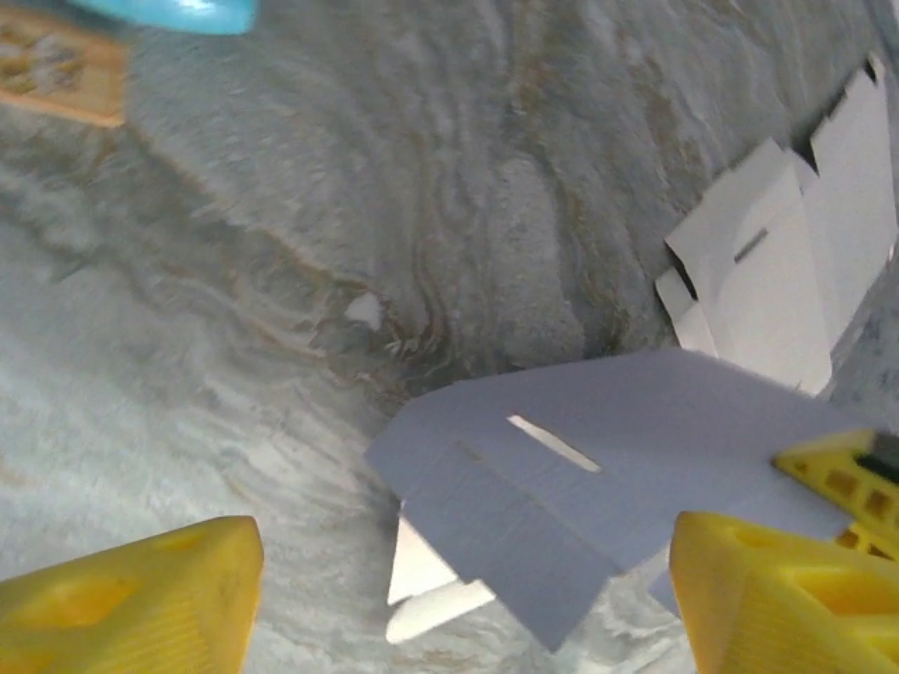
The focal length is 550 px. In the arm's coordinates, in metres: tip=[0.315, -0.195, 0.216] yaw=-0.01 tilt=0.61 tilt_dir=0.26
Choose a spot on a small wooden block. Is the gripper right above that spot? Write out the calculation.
Small wooden block: at (63, 70)
Where the gripper would land: (220, 311)
Offset right in the picture ~ -0.043 m
Offset up in the picture ~ 0.096 m
Picture right, in the arm's axes = (cos(yaw), sin(yaw)) = (cos(-0.01), sin(-0.01)) = (1.000, -0.010)
Picture up, in the arm's axes = (-sin(yaw), cos(yaw)) = (0.010, 1.000)
Move = offset right * picture right + offset up * picture up = -0.043 * (1.000, -0.010) + 0.096 * (0.010, 1.000) = (-0.042, 0.096) m
New position = tip + move = (0.315, -0.195) + (-0.042, 0.096) = (0.273, -0.099) m
Length of the move = sqrt((-0.042)**2 + 0.096**2) = 0.105 m
Lined up (within 0.02 m)? 0.105 >= 0.02, so no
